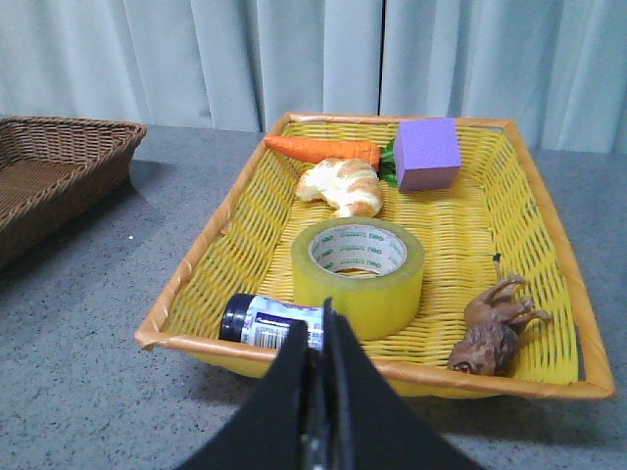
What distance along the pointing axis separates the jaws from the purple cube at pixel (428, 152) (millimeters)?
About 414 millimeters
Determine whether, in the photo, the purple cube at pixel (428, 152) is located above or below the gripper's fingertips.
Above
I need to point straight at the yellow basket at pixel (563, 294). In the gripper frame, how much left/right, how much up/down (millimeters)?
174 millimeters to the right and 96 millimeters down
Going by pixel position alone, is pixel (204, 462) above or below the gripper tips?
Below
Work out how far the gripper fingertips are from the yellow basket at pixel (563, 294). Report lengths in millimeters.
About 288 millimeters
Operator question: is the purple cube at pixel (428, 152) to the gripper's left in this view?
No
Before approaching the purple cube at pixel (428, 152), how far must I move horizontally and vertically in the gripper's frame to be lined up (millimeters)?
120 millimeters to the right and 39 millimeters down
